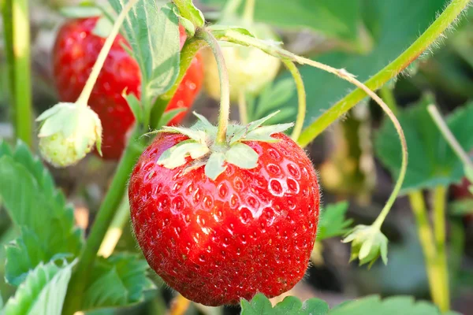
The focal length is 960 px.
From the image, the width of the ripe red strawberry at [226, 220] is estimated at 3.4 centimeters.
Measured across, the unripe white strawberry at [68, 133] comes to 1.2 centimeters.
The 3D distance between the ripe red strawberry at [226, 220] and the unripe white strawberry at [68, 133] comes to 3.3 centimeters.
